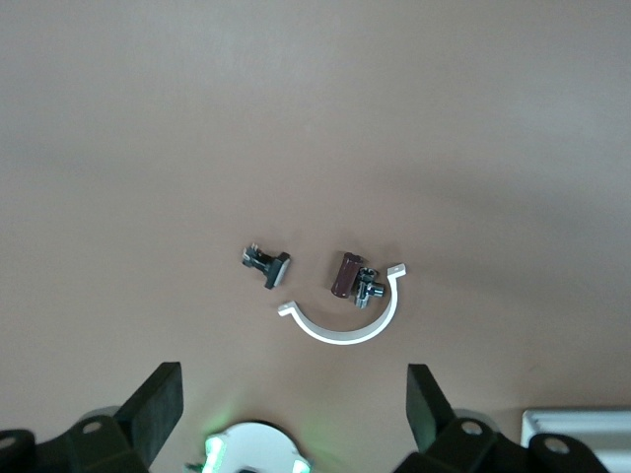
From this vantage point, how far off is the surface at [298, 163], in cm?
That's 52.0 cm.

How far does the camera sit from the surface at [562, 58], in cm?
I'd say 45.0 cm.

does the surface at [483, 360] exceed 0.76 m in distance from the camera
No.

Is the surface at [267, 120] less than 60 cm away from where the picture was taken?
Yes.

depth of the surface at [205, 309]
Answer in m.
The camera is 0.610 m from the surface at [205, 309].

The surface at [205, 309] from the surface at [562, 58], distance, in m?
Estimated: 0.595 m.

